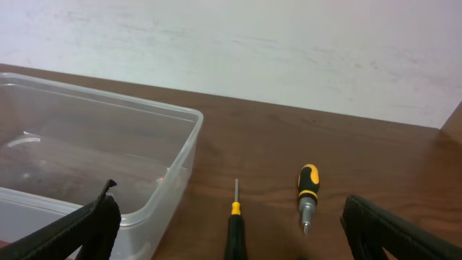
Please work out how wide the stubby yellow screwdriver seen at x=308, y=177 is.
Approx. 0.9in
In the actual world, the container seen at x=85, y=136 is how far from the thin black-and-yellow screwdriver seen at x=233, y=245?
Approx. 10.6in
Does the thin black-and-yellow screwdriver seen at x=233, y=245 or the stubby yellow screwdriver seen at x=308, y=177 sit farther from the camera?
The stubby yellow screwdriver
